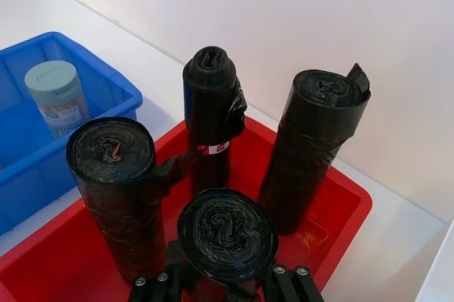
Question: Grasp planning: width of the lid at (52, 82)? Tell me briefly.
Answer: Edge to edge, the lid at (52, 82) spans 4.6 cm.

